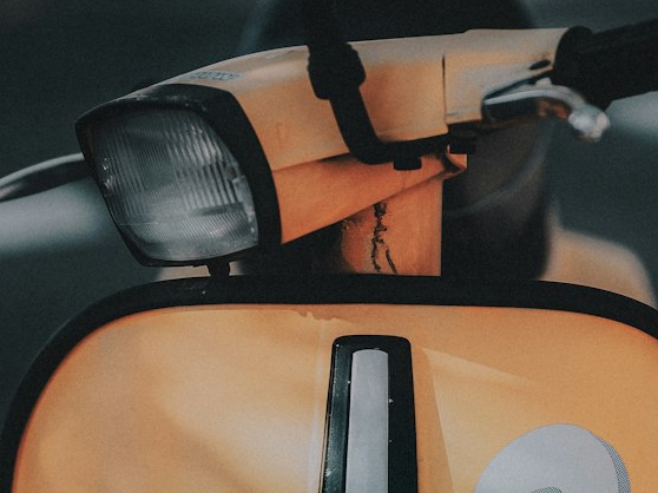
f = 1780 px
more remote of the headlight glass lens and the brake lever located at (x=21, y=184):
brake lever
distance from the headlight glass lens located at (x=175, y=185) to the brake lever located at (x=21, y=184) (inches):
7.4
